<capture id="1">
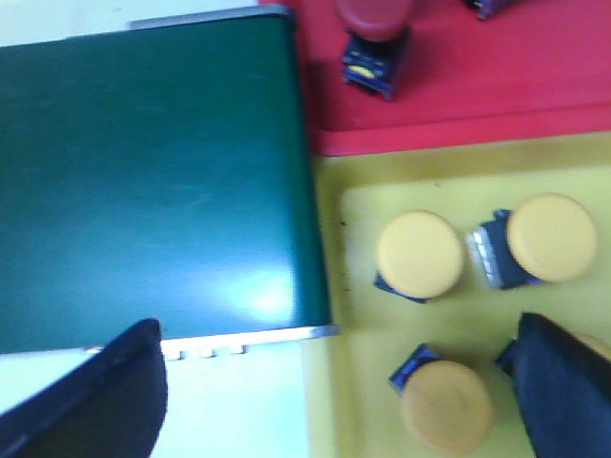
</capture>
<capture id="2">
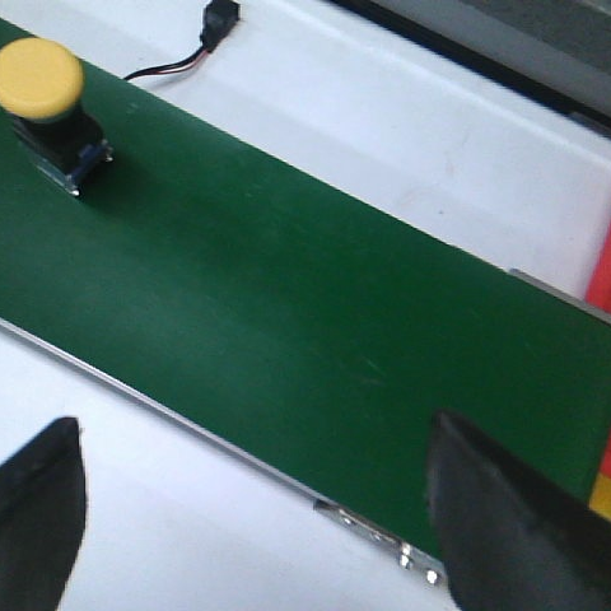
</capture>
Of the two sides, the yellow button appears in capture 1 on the right.
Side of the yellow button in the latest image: left.
